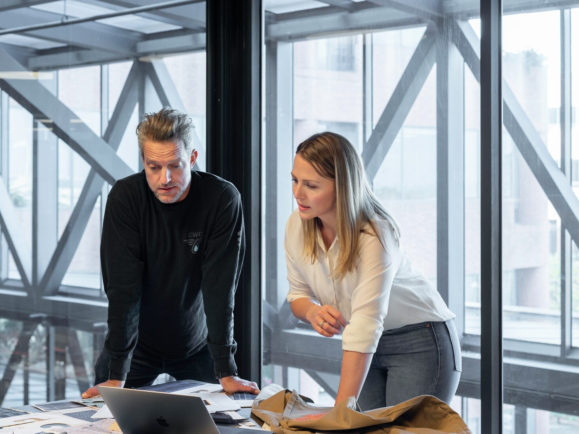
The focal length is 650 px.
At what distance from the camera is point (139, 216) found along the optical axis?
207 cm

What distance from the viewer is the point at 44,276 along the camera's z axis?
265cm

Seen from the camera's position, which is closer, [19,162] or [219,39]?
[19,162]

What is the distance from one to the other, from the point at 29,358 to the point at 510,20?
7.42ft

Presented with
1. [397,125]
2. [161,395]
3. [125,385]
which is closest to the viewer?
[161,395]

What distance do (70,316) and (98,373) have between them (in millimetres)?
632

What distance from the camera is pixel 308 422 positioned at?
1407 millimetres

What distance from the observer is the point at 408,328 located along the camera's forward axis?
192 cm

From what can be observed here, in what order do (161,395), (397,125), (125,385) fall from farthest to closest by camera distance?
(397,125) → (125,385) → (161,395)

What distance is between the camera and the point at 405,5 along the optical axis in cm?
265

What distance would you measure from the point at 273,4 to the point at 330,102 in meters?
0.58

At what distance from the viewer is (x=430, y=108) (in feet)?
8.53

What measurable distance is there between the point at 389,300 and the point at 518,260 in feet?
2.44

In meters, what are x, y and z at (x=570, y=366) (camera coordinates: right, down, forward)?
(0.99, 0.53, 2.33)

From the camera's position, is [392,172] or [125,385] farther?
[392,172]

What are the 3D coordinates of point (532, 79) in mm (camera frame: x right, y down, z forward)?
(870, -493, 2360)

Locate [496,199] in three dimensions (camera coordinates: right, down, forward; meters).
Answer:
(0.75, -0.06, 2.39)

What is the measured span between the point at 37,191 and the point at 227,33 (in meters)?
1.19

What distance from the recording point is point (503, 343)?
2430 millimetres

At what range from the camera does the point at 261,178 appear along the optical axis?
10.3 feet

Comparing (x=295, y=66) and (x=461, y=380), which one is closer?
(x=461, y=380)

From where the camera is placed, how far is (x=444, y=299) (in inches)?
102

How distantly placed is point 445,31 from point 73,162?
1.60m
